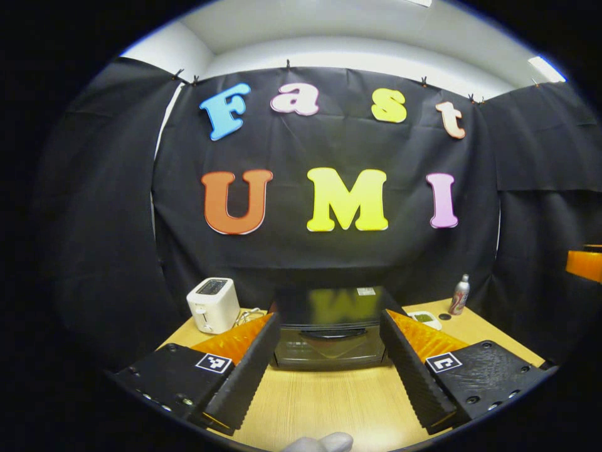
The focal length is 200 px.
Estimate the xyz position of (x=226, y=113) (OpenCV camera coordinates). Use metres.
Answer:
(-0.374, -0.587, 0.757)

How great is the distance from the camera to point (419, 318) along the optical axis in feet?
1.747

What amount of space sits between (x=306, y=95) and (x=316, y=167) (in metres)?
0.439

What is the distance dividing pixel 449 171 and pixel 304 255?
31.63 inches

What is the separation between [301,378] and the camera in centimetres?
35.5

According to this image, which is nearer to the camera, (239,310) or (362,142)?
(239,310)

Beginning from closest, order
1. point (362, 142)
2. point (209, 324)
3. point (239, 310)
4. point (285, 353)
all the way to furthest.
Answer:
1. point (285, 353)
2. point (209, 324)
3. point (239, 310)
4. point (362, 142)

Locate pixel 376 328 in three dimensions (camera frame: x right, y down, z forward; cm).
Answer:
(14.3, 23.3, 33.2)

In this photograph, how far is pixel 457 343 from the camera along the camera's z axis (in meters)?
0.065

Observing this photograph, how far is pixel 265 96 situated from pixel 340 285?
3.372 feet

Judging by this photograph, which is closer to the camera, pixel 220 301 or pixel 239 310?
pixel 220 301

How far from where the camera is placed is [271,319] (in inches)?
5.38

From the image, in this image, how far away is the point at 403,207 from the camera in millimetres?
767

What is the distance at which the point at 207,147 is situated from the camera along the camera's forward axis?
76.5 centimetres

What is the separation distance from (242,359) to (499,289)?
119.3 centimetres

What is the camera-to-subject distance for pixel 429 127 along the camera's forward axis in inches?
28.61

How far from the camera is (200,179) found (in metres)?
0.769

